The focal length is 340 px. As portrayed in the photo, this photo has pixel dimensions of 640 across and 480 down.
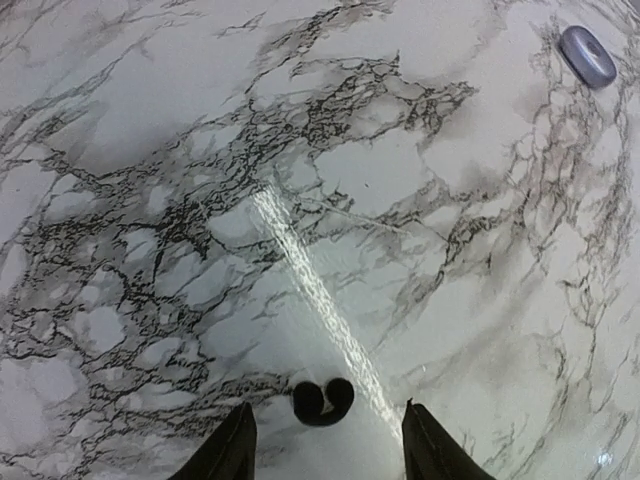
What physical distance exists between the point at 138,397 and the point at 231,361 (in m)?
0.050

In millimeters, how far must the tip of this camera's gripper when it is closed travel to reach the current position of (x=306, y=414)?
49

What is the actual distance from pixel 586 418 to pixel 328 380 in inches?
7.05

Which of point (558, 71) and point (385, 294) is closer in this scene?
point (385, 294)

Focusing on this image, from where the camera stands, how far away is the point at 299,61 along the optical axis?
6.87 inches

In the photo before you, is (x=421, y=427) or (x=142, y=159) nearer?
(x=421, y=427)

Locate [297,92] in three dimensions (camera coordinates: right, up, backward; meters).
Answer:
(-0.016, 0.084, -0.170)

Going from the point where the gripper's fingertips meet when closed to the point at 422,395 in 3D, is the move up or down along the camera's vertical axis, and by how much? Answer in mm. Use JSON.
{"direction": "down", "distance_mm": 18}

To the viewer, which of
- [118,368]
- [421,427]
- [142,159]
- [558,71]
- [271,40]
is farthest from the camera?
[558,71]

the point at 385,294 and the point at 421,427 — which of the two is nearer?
the point at 421,427

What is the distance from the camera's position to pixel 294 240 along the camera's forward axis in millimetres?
154

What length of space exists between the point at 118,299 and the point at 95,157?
78 mm

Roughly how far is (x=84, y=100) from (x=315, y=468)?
0.777 feet

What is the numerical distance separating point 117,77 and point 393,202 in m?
0.177

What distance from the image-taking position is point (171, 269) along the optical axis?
144 mm

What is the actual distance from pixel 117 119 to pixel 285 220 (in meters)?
0.113

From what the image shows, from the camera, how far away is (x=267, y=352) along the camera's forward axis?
143mm

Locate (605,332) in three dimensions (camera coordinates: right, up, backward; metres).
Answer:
(0.189, -0.058, -0.169)

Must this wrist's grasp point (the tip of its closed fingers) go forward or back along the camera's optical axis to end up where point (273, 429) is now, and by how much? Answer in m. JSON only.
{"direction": "forward", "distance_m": 0.043}

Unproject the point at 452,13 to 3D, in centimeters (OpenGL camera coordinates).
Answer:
(9.7, 17.8, -20.4)

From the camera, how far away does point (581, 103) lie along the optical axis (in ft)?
0.681

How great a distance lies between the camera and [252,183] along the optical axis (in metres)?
0.157

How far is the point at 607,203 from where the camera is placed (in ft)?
0.624

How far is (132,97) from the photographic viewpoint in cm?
15.7

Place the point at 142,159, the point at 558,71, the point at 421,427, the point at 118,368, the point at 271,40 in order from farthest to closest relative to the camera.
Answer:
the point at 558,71 > the point at 271,40 > the point at 142,159 > the point at 118,368 > the point at 421,427

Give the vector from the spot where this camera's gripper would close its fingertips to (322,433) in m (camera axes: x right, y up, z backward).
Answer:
(-0.003, -0.032, -0.045)

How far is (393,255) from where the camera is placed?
159 mm
